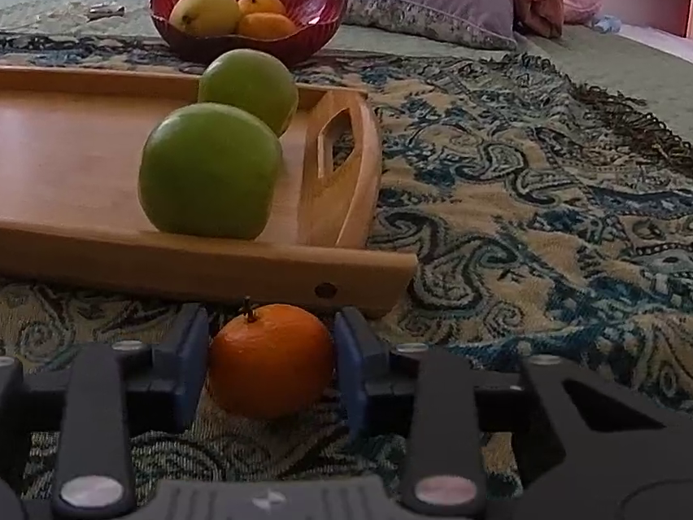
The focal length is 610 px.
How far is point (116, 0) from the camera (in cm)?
117.6
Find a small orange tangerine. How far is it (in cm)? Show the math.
Pixel: (272, 360)
Edge pixels: (270, 304), (270, 420)
Span in the image = 420 - 304 = 116 px
True span ~ 2.6 cm
Depth = focal length * true span / span in the image = 610 * 2.6 / 116 = 13.7 cm
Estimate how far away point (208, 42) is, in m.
0.596
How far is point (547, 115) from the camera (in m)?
0.481
